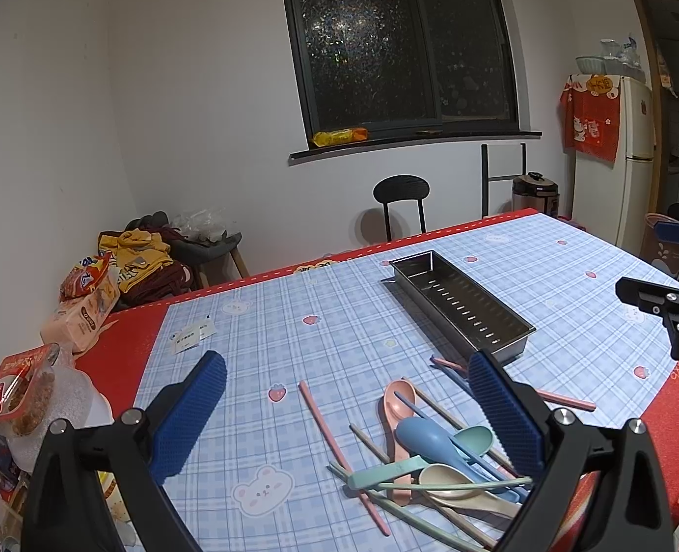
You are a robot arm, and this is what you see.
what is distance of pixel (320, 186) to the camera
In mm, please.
1356 millimetres
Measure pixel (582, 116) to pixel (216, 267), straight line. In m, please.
2.33 metres
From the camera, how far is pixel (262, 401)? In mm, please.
362 millimetres
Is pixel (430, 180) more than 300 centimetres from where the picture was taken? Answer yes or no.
no
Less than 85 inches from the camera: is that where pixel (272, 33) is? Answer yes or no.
yes
